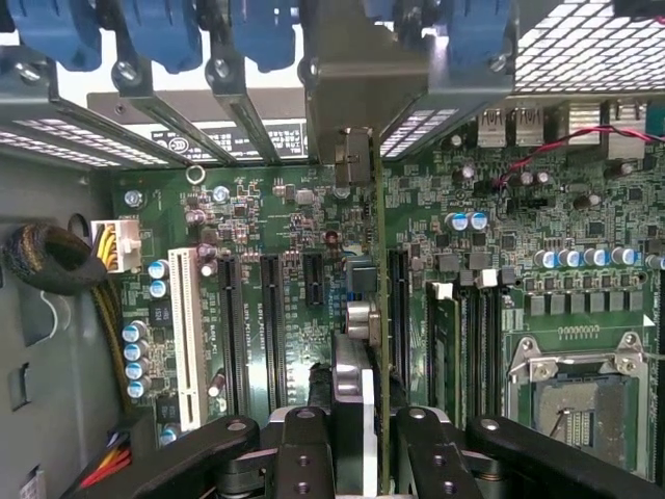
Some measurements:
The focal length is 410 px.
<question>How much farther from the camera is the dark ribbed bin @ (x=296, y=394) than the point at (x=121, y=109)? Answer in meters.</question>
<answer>I can't answer that: there isn't a dark ribbed bin in the photo.</answer>
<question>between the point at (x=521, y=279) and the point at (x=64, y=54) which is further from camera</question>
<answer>The point at (x=521, y=279)</answer>
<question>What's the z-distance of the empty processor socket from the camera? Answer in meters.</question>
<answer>Approx. 0.211 m</answer>
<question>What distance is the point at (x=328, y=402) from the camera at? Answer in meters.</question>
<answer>Approx. 0.120 m</answer>
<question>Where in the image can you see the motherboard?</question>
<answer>(x=291, y=238)</answer>
